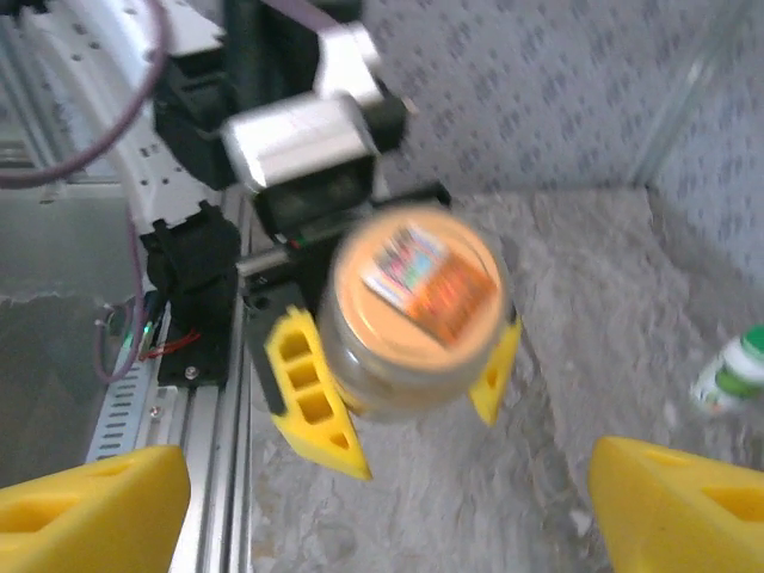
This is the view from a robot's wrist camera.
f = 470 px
Poking the round lid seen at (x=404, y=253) so it drifts toward the white bottle seen at (x=731, y=381): right or left side, as the camera sees it?
Left

If a photographer sorted just the round lid and the white bottle seen at (x=731, y=381) into near and far layers, would the round lid go in the background or the foreground?
The foreground

If the camera moved only as far as the white bottle seen at (x=731, y=381) is away, would it still fall short of the round lid?
No

Suppose a pointer is wrongly resting on the round lid instead of the white bottle seen at (x=731, y=381). To fix it, should it slide right or left in the picture?
Right

